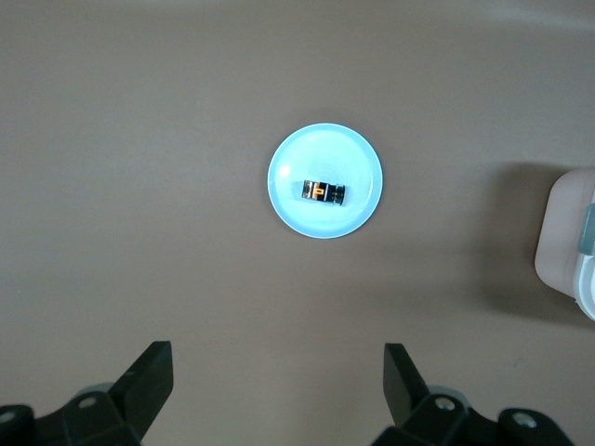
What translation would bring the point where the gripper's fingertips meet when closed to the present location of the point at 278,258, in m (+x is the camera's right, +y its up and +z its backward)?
(-0.027, 0.008, -0.451)

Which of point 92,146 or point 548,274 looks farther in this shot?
point 92,146

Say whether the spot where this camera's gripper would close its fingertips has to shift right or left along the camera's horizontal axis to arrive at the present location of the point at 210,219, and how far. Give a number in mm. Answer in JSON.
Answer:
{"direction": "left", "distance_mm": 143}

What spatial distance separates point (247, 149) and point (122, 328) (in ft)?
1.27

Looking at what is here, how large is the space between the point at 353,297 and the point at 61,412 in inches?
21.32

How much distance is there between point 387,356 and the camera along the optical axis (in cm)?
14.2

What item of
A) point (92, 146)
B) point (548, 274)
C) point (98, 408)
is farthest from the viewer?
point (92, 146)

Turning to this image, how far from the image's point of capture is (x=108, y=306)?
24.88 inches

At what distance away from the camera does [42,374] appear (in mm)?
646

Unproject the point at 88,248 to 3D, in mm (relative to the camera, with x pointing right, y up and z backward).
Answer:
(-369, -38, -624)

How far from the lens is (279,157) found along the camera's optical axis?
0.59m

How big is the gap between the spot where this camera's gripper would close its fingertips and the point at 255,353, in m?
0.50

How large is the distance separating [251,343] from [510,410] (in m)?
0.57

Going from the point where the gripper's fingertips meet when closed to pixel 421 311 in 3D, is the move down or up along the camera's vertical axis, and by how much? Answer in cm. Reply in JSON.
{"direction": "down", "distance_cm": 8.3}

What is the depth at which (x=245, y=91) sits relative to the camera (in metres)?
0.59

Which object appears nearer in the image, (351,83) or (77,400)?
(77,400)

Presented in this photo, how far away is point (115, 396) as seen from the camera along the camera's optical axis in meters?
0.12

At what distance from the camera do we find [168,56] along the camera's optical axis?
0.59m

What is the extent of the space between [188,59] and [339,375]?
1.954 ft

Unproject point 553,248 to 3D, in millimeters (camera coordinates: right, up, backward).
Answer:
(381, -32, -537)

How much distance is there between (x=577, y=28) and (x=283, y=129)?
49.3cm

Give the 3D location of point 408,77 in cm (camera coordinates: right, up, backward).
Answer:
(17.6, 24.3, -58.3)

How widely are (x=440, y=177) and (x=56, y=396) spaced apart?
0.78 metres

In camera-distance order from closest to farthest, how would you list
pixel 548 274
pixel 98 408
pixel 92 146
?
1. pixel 98 408
2. pixel 548 274
3. pixel 92 146

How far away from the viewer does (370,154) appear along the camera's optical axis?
1.910 ft

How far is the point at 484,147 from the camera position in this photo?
0.59 metres

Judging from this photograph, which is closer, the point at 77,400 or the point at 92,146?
the point at 77,400
